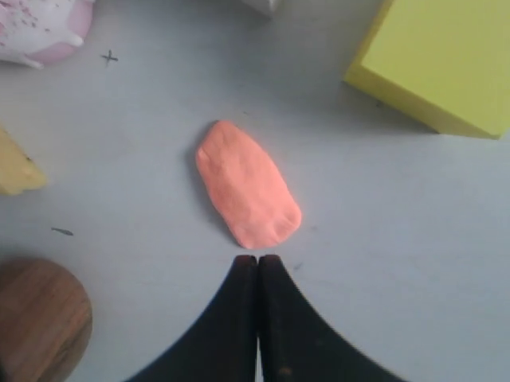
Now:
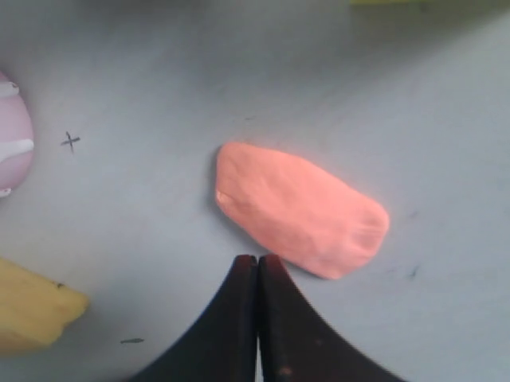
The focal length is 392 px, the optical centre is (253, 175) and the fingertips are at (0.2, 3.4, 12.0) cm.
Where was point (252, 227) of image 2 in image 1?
[213, 185]
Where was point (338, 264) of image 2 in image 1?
[255, 238]
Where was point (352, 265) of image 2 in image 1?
[264, 243]
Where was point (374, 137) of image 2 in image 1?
[317, 165]
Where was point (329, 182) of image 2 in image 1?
[278, 179]
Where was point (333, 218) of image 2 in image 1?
[269, 203]
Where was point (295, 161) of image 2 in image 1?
[263, 155]
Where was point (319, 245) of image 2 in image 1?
[251, 217]
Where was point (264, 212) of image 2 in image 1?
[227, 177]
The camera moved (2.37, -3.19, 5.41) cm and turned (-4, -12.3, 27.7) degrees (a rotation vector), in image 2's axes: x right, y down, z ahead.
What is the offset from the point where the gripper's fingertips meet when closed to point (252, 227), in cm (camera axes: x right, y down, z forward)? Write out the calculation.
Match in image 1: (213, 185)
Lens distortion: small
With the camera's turn undone = (213, 185) rotated by (4, 12.3, -27.7) degrees = (297, 156)
Disparity in y = 156 − 227 = -71 px
Pixels from centre = 156 − 175 = -19 px
Depth = (focal length × move down − pixels from centre × move ahead) / disparity = (392 × (-3.19) − (-19) × 5.41) / (-71) = (-1250.48 − (-102.79)) / (-71) = -1147.69 / (-71) = 16.2 cm
Right of the camera = (x − centre x) × depth / focal length = (252 − 253) × 16.2 / 392 = 0.0 cm
Down from the camera = (y − centre y) × depth / focal length = (227 − 175) × 16.2 / 392 = 2.1 cm
From the fingertips = (right, down, depth) − fingertips = (0.0, 2.1, 16.2) − (0.2, 3.4, 12.0) = (-0.2, -1.3, 4.2) cm
Would closing now pinch that exact spot? no
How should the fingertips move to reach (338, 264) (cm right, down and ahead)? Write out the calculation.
Match in image 1: (255, 238)
Lens distortion: small
With the camera's turn undone = (255, 238) rotated by (4, 12.3, -27.7) degrees = (360, 184)
Disparity in y = 184 − 264 = -80 px
Pixels from centre = 184 − 175 = 9 px
Depth = (focal length × move down − pixels from centre × move ahead) / disparity = (392 × (-3.19) − 9 × 5.41) / (-80) = (-1250.48 − 48.69) / (-80) = -1299.17 / (-80) = 16.2 cm
Right of the camera = (x − centre x) × depth / focal length = (338 − 253) × 16.2 / 392 = 3.5 cm
Down from the camera = (y − centre y) × depth / focal length = (264 − 175) × 16.2 / 392 = 3.7 cm
From the fingertips = (right, down, depth) − fingertips = (3.5, 3.7, 16.2) − (0.2, 3.4, 12.0) = (3.3, 0.3, 4.2) cm
Would closing now pinch that exact spot? no
